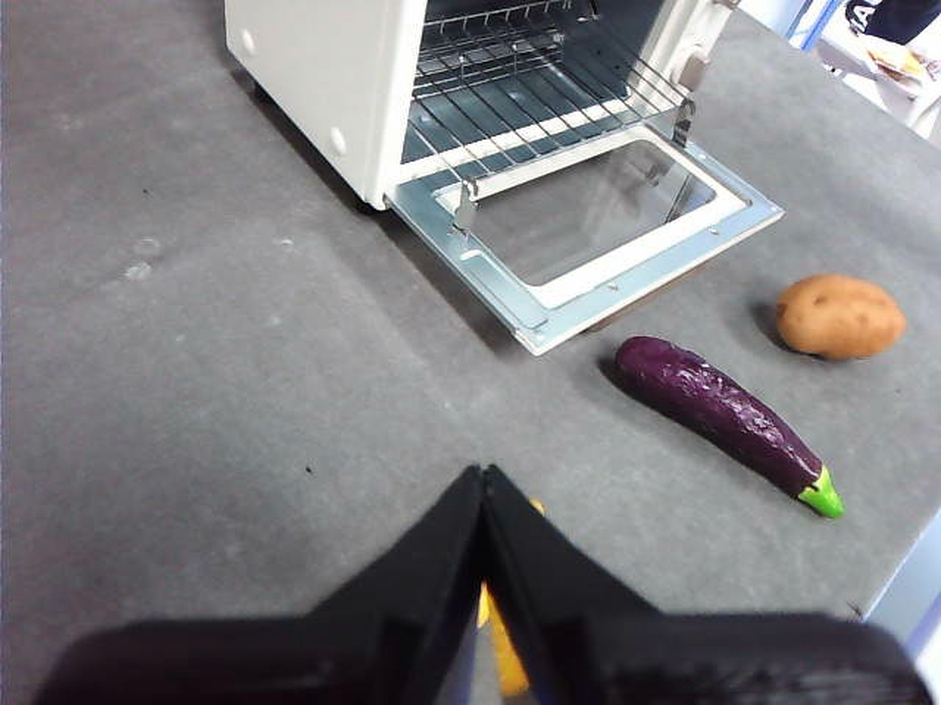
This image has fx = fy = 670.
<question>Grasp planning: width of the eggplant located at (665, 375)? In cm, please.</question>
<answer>3.8 cm</answer>
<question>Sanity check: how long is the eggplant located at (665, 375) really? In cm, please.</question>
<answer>15.4 cm</answer>
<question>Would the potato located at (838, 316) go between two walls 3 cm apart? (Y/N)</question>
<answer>N</answer>
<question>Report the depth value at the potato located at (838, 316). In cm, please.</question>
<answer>48.6 cm</answer>
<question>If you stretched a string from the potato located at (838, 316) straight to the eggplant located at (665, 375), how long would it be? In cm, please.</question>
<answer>15.5 cm</answer>
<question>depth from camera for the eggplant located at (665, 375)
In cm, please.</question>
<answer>43.3 cm</answer>
